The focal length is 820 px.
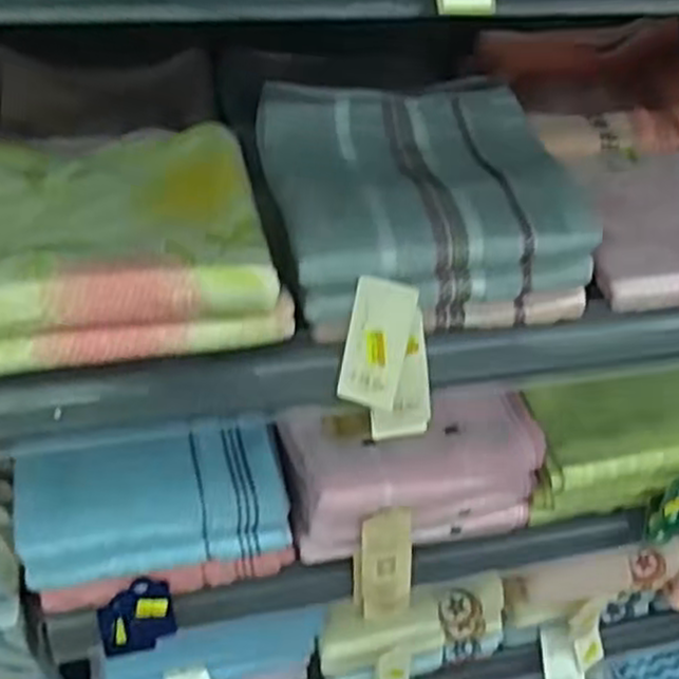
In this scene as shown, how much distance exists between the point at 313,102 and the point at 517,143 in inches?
5.43

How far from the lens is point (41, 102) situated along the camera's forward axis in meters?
0.668

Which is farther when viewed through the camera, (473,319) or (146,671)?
(146,671)

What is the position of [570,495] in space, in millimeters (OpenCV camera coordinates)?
(191, 129, 663)

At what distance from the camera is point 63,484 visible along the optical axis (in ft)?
1.914

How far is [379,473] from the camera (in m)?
0.606

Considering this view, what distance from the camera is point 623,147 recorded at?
0.656 m

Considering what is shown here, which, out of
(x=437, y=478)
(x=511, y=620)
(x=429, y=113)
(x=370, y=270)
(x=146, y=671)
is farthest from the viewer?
(x=511, y=620)

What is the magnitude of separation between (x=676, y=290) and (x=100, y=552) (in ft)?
1.393

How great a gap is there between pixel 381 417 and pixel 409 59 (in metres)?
0.375

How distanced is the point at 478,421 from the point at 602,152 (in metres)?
0.235

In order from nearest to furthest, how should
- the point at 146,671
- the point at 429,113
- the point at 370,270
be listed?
the point at 370,270 < the point at 429,113 < the point at 146,671

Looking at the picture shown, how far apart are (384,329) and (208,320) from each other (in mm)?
99

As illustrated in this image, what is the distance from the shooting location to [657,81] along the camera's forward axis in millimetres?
701

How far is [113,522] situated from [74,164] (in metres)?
0.239

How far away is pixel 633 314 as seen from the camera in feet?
1.756

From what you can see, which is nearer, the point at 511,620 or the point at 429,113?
the point at 429,113

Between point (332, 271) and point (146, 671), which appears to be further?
point (146, 671)

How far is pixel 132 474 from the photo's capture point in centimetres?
59.6

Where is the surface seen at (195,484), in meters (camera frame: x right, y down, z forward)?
(-0.103, 0.105, 0.599)

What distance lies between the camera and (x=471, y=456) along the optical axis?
62.1 cm

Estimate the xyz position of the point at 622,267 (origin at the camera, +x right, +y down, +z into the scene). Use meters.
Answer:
(0.188, -0.048, 0.538)

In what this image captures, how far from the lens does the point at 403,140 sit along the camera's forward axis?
0.546 metres
